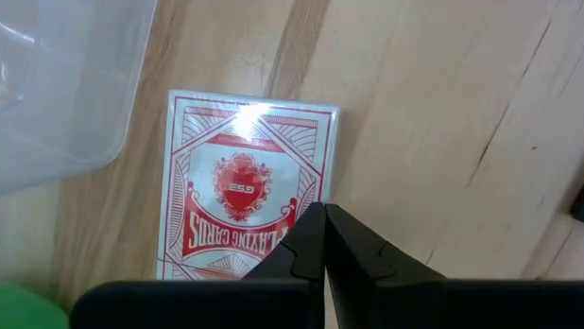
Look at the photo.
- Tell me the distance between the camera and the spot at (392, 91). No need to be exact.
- The distance from the camera to the spot at (392, 91) is 12 centimeters.
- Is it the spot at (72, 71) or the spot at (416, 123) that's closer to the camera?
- Depth-wise, of the spot at (72, 71) and the spot at (416, 123), the nearer is the spot at (416, 123).
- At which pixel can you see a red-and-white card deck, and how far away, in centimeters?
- (241, 192), 13 centimeters
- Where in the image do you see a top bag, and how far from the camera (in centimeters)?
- There isn't a top bag in this view.
